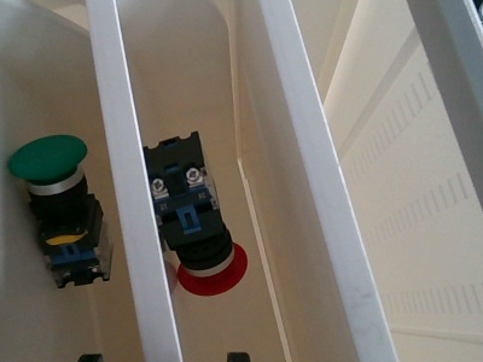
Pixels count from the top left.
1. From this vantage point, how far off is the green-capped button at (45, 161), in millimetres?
Close to 223 mm.
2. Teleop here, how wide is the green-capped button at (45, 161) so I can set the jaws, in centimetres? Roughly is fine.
My estimate is 3 cm.
